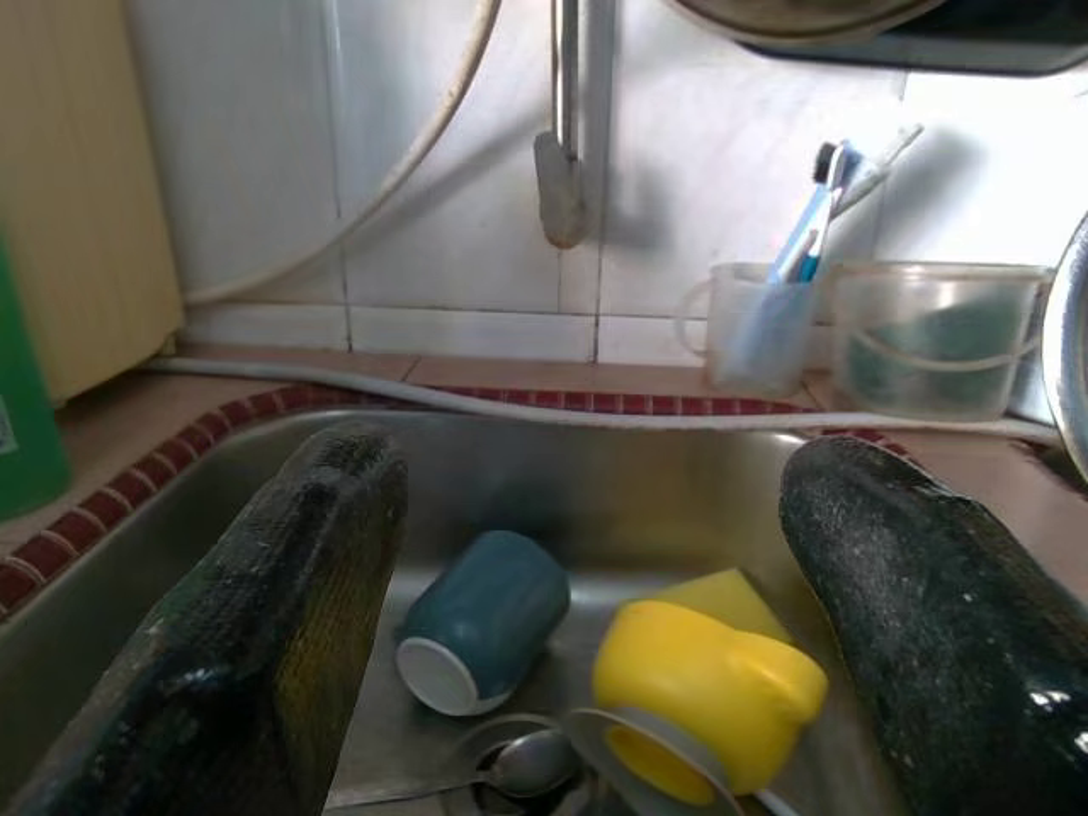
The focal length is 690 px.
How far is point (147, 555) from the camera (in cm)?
33.4
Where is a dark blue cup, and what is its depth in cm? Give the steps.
Location: (485, 619)
Edges: (414, 696), (552, 558)
Size in pixels = √((552 - 414)² + (696 - 558)²) = 195 px
True size ≈ 11.2 cm
Distance from the camera = focal length × true size / size in pixels = 690 × 11.2 / 195 = 39.6 cm
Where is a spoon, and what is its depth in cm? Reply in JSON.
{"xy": [509, 769], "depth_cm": 37.4}
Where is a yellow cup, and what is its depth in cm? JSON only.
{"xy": [708, 689], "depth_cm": 31.1}
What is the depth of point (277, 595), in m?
0.062
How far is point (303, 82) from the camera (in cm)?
45.5
